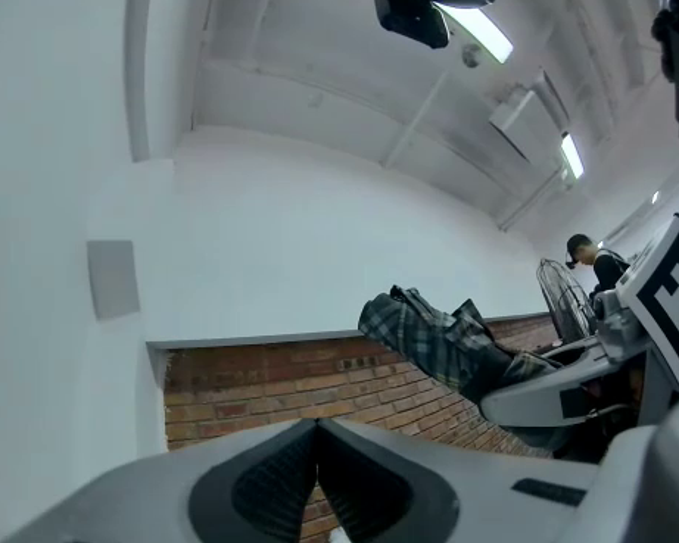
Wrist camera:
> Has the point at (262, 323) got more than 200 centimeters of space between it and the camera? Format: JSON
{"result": false}
